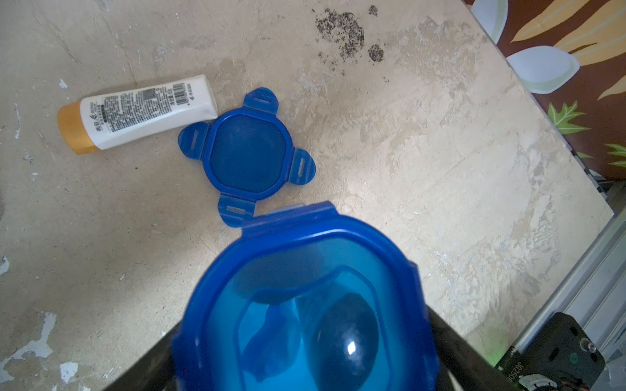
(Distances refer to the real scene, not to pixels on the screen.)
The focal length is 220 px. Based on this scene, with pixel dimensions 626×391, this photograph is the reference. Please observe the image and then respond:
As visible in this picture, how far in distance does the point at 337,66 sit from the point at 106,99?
0.704ft

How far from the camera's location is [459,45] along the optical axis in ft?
0.867

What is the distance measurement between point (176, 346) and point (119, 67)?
256 mm

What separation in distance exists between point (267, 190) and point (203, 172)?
0.064m

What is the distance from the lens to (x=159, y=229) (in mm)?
201

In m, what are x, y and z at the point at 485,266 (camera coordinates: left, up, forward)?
(-0.194, -0.077, 0.245)

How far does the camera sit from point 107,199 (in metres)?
0.197

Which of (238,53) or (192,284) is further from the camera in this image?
(238,53)

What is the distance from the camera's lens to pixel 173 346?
0.062 meters

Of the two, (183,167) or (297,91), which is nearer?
(183,167)

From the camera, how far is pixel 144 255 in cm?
19.7

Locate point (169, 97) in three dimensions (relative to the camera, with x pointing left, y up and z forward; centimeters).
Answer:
(12.0, 7.6, 18.6)

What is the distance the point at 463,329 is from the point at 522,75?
1.129ft

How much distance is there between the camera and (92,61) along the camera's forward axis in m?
0.205

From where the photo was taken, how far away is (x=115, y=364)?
18.7cm

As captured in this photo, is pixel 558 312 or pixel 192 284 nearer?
pixel 192 284

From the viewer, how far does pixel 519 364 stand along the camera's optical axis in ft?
0.767

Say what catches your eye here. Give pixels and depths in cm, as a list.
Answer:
- loose blue four-tab lid [249, 153]: 21.1 cm
- gold cap [77, 128]: 17.7 cm
